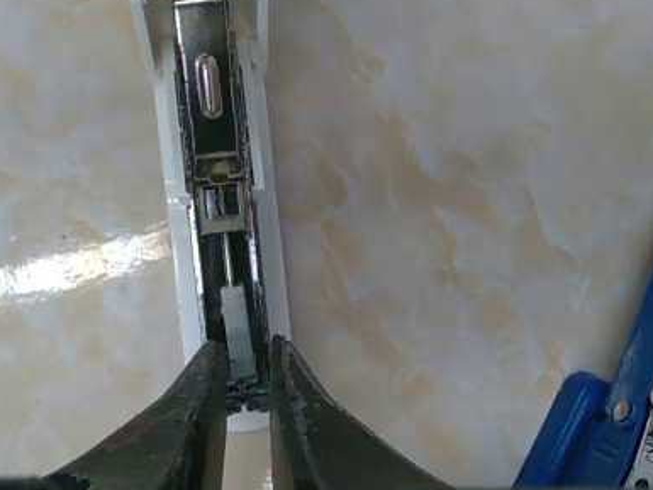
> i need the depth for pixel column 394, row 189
It's about 19.4 cm away.
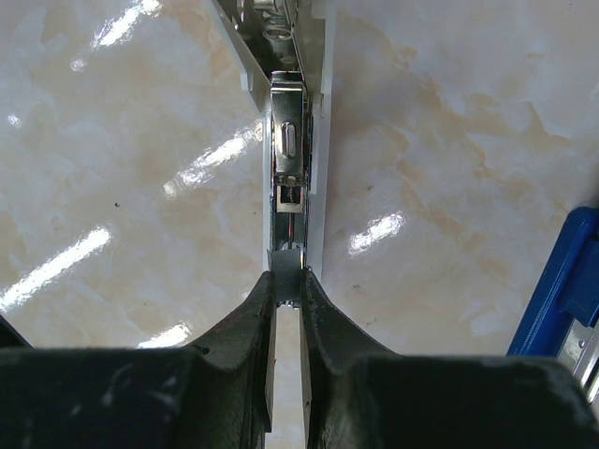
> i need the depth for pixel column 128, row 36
It's about 16.1 cm away.
